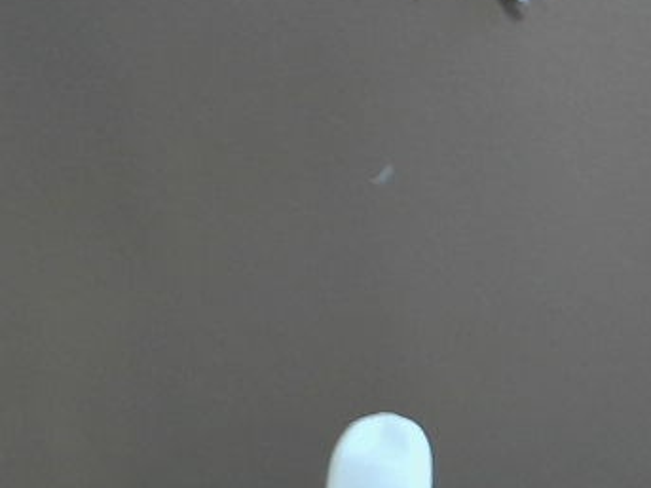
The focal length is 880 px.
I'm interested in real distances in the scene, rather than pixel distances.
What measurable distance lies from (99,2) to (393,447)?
28.5 cm

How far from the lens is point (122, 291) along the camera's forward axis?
352mm

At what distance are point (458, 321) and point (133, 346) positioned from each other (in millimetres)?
128

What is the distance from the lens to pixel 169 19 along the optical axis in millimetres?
360

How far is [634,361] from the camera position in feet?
1.038

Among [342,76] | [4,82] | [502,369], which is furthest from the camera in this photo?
[4,82]

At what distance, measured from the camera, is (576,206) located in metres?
0.325

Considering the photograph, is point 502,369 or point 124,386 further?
point 124,386

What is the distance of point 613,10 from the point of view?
1.084 ft

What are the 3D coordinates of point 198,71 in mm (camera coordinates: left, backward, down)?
(52, -356, -70)

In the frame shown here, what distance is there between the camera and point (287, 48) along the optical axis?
1.149 feet

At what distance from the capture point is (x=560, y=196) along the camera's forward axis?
327 millimetres

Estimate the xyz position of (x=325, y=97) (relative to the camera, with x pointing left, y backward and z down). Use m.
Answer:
(0.000, -0.346, -0.058)

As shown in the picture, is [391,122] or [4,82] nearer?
[391,122]

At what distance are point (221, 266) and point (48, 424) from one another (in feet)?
0.314

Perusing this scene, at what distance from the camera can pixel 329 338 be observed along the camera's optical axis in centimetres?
33.6

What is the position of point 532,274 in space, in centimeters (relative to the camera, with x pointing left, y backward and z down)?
(-7.6, -32.6, 1.1)

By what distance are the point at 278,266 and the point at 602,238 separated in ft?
0.397

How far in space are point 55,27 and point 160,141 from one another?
70 millimetres

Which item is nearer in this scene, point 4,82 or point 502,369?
point 502,369

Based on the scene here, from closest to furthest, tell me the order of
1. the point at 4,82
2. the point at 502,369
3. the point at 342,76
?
the point at 502,369 < the point at 342,76 < the point at 4,82

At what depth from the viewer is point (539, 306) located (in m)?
0.324

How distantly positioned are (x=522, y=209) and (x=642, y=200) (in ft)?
0.138
